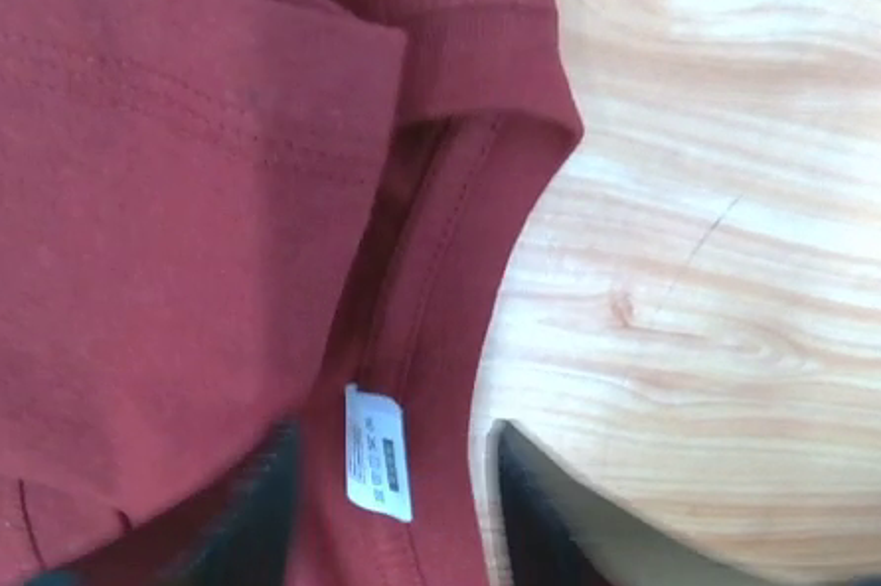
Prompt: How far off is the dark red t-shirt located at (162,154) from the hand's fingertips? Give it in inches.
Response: 2.7 inches

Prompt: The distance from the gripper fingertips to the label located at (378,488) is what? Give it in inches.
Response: 0.7 inches

